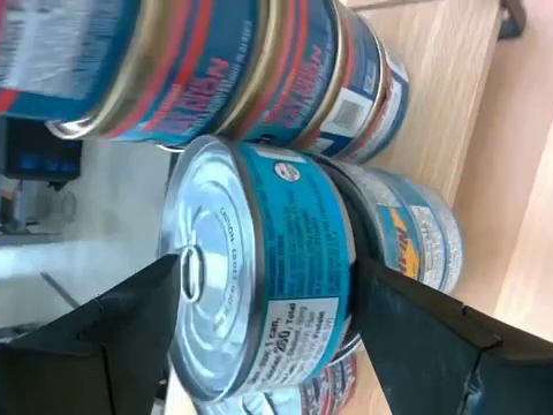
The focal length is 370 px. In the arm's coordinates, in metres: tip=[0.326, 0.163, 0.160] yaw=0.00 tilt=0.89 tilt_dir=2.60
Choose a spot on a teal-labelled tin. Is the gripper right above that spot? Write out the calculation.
Teal-labelled tin: pixel (263, 277)
Spot straight below the gripper: (266, 276)
Error right in the picture: about 0.009 m
Error up in the picture: about 0.001 m
Picture right, in the arm's axes = (cos(yaw), sin(yaw)) = (cos(0.00), sin(0.00)) = (1.000, 0.000)
Picture up, in the arm's axes = (-sin(yaw), cos(yaw)) = (0.000, 1.000)
Move = error right * picture right + error up * picture up = 0.009 * (1.000, 0.000) + 0.001 * (0.000, 1.000) = (0.009, 0.001) m
New position = tip + move = (0.326, 0.163) + (0.009, 0.001) = (0.335, 0.164) m
Length of the move = sqrt(0.009^2 + 0.001^2) = 0.009 m
Lined up (within 0.02 m)? 0.009 < 0.02, so yes
